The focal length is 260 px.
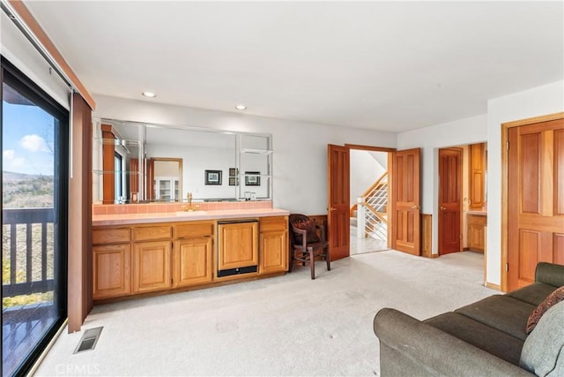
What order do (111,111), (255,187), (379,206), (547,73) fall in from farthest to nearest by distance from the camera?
(379,206) → (255,187) → (111,111) → (547,73)

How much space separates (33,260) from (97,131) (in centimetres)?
182

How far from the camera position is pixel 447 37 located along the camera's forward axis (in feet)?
6.33

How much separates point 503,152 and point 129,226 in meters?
4.46

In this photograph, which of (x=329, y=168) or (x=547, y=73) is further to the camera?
(x=329, y=168)

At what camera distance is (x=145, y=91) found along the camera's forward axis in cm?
306

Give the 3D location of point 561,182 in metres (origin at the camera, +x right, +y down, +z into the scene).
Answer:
(2.98, -0.07, 2.76)

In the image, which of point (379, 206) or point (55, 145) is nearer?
point (55, 145)

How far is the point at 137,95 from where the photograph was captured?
3.22 m

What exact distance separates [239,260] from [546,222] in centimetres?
356

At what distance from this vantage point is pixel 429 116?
4.10 meters

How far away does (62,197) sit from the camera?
2381mm

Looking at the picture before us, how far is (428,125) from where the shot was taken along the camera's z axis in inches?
187

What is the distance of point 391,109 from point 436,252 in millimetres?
2836

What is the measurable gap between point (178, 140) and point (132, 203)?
1.02m

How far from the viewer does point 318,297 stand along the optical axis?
117 inches

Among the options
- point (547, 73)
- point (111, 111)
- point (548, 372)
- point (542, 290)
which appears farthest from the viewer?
point (111, 111)

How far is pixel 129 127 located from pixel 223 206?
1605mm

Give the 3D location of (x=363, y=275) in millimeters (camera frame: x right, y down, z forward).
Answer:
(1180, 1251, 3764)

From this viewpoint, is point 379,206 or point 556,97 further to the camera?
point 379,206

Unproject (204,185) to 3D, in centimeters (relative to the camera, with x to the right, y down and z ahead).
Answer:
(-112, -4, 378)

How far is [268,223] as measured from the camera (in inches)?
141

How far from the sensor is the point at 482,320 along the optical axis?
5.38 feet
